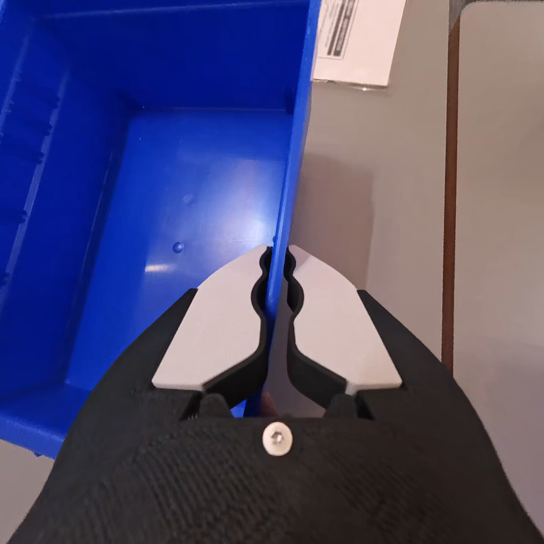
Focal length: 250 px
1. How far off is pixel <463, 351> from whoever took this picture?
Estimated at 22.9 cm.
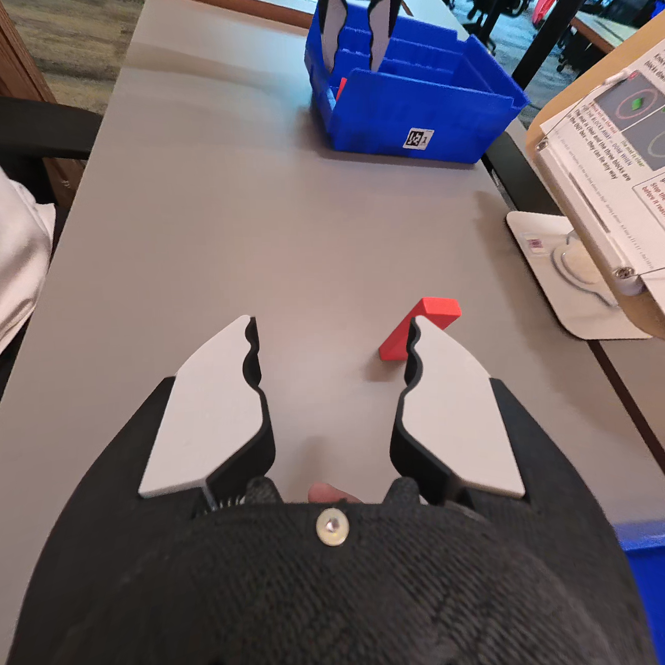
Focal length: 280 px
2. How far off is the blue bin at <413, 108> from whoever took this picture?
Estimated at 38.3 cm.
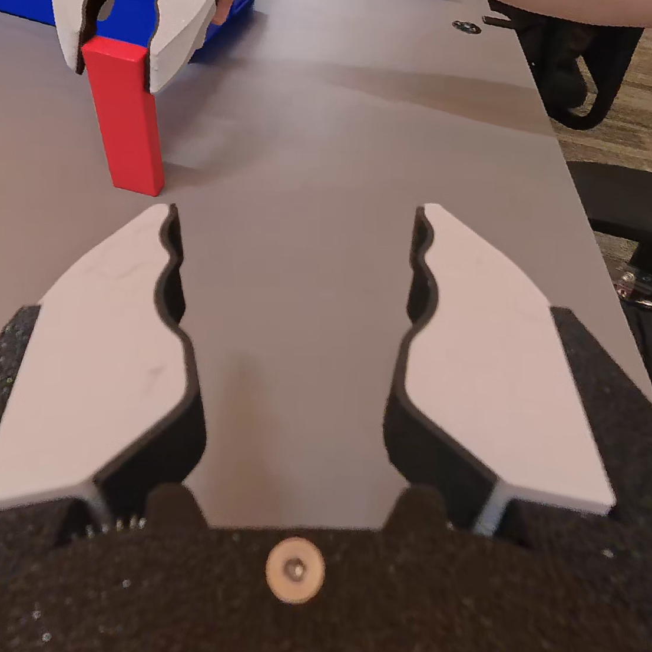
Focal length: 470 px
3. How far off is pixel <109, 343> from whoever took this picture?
Estimated at 8.0 cm.
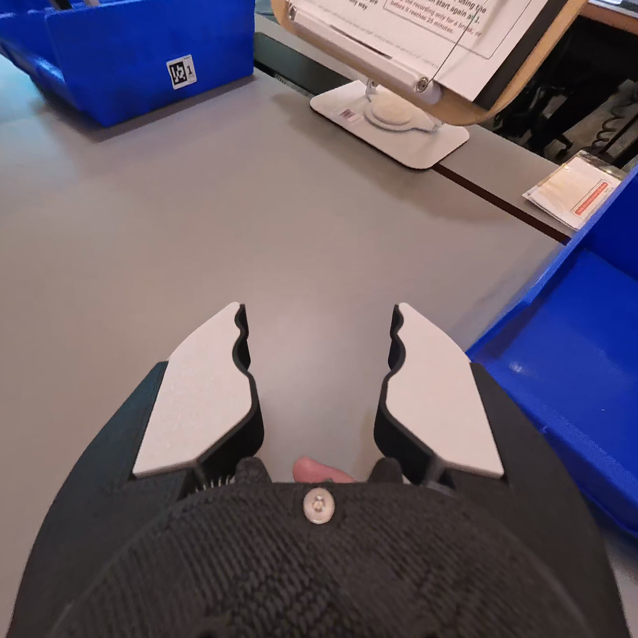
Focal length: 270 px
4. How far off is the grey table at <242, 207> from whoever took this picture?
Estimated at 30.2 cm.
